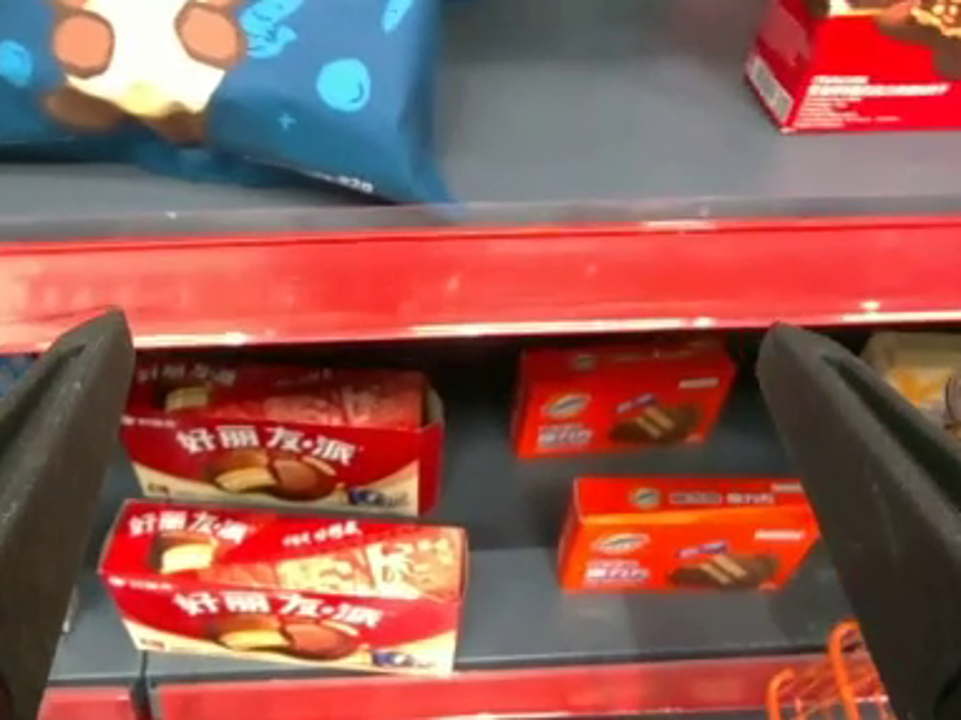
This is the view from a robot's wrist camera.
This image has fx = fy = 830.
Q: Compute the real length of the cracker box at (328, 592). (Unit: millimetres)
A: It's about 226 millimetres long.
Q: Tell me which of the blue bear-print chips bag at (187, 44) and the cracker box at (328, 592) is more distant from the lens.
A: The cracker box is more distant.
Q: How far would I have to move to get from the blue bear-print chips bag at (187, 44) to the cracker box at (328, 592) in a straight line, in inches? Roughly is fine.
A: About 14 inches, straight-line.
